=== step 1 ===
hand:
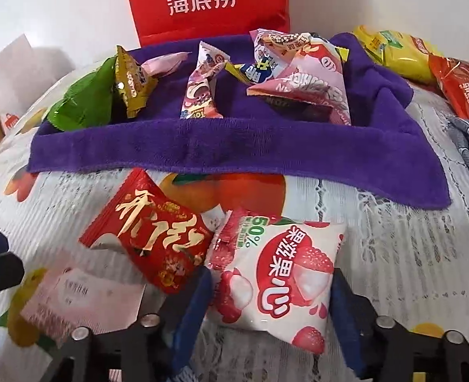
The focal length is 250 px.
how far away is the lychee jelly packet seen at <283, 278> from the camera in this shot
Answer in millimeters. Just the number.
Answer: 99
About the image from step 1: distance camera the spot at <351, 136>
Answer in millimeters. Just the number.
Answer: 133
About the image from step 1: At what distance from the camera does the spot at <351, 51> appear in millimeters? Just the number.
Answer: 233
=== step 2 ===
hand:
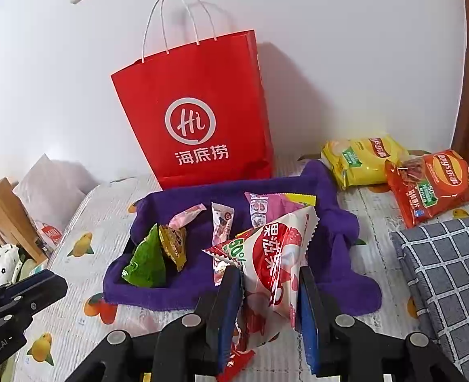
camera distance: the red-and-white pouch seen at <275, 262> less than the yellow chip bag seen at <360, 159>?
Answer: yes
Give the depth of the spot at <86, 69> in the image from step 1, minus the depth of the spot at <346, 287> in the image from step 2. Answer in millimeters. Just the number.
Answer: 186
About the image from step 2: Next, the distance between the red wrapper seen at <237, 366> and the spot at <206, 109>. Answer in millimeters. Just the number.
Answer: 349
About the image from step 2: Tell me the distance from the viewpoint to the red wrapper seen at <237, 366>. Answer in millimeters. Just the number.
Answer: 225
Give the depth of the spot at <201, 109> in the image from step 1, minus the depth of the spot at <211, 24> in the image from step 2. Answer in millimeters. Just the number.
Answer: -190
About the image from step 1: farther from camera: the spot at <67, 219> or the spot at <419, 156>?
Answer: spot at <67, 219>
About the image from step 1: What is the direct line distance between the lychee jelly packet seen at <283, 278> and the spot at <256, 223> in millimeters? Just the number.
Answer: 30
